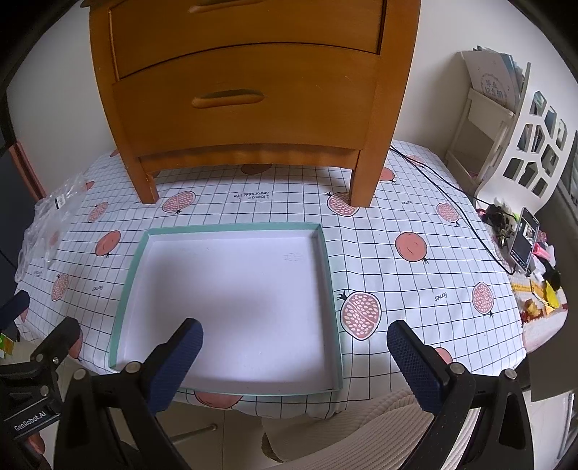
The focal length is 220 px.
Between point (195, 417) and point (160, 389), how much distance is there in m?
0.679

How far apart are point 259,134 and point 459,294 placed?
16.04 inches

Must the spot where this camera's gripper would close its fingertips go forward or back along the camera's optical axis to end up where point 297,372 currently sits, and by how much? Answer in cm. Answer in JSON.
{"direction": "forward", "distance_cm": 10.4}

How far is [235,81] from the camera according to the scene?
0.211 metres

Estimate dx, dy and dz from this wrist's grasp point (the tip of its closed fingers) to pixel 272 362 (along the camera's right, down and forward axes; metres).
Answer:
(-0.024, 0.090, 0.110)

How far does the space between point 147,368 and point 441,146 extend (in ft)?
3.000

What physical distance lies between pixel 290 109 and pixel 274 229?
0.179 m

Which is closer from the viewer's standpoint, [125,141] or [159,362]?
[159,362]

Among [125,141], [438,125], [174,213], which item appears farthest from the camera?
[438,125]

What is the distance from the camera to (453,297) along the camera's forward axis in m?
0.293

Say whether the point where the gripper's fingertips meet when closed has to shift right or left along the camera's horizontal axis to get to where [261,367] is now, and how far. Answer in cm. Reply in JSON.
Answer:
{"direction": "left", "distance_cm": 3.8}

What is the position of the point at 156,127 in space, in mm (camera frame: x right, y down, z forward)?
(-207, -195, 251)

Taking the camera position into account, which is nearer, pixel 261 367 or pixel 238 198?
pixel 261 367

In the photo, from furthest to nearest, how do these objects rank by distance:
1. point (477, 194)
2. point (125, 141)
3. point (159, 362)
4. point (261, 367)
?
1. point (477, 194)
2. point (125, 141)
3. point (261, 367)
4. point (159, 362)

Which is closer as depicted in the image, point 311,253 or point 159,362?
point 159,362

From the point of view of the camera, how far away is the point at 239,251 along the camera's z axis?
0.329 meters

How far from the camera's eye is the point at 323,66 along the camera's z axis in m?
0.195

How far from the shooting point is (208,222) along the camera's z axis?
0.366m

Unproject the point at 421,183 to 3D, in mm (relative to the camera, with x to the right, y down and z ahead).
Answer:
(321, -179, 469)

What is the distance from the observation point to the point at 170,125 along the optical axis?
0.833 ft

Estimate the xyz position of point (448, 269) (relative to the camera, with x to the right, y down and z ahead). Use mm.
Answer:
(278, 26, 325)

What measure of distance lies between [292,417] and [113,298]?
1.052ft

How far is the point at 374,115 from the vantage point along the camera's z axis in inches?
9.82

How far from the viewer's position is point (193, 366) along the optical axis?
22.8 cm

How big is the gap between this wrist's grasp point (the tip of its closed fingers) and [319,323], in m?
0.153

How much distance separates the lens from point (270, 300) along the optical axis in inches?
11.24

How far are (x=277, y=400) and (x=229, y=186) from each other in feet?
1.268
